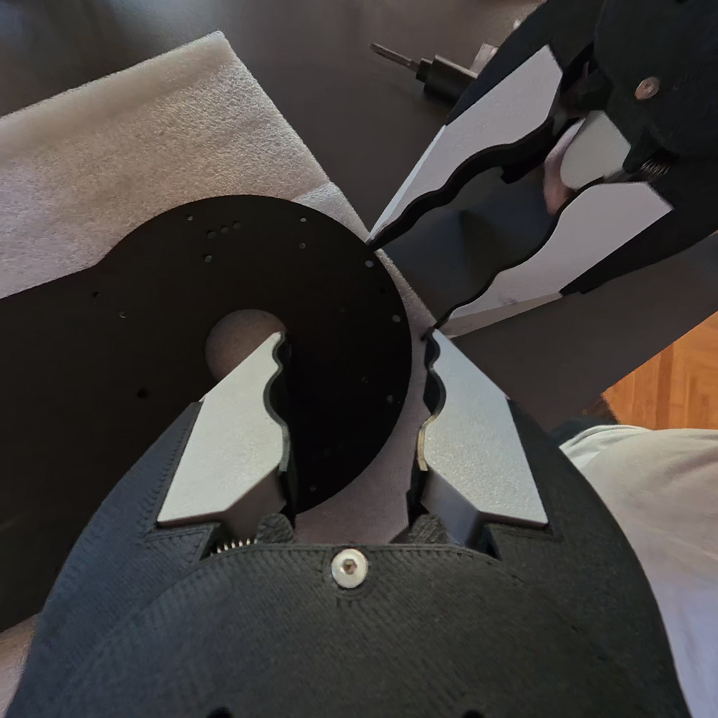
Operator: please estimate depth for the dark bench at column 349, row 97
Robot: 18.2 cm
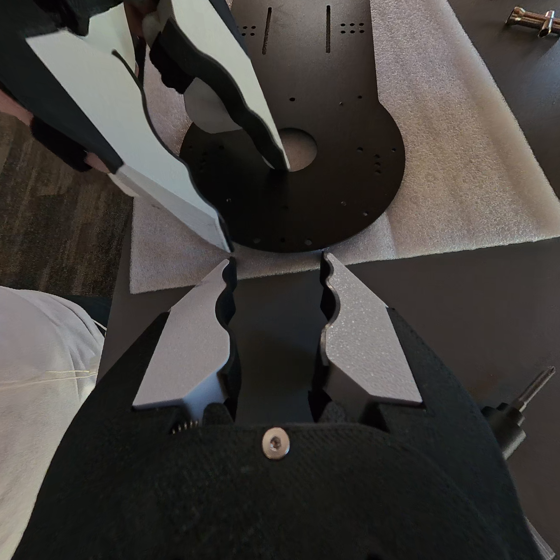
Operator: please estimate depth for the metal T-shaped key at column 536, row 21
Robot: 19.8 cm
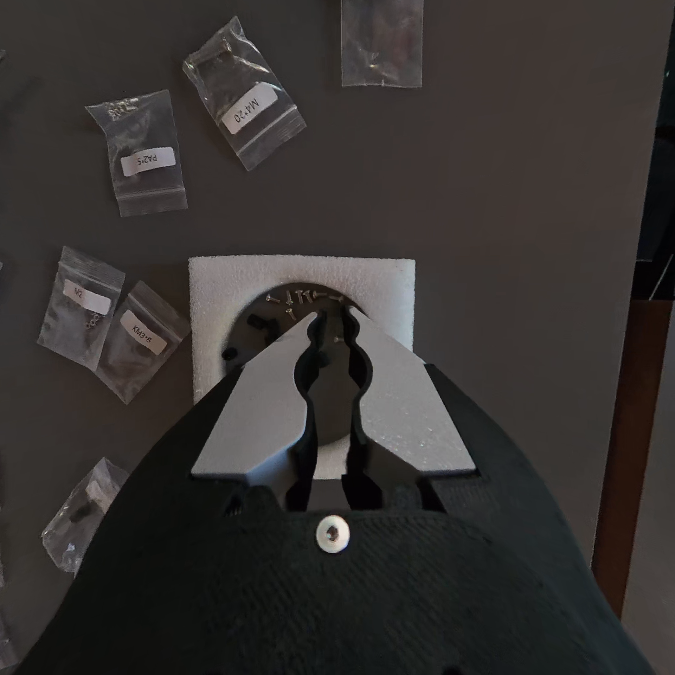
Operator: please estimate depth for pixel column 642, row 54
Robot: 13.6 cm
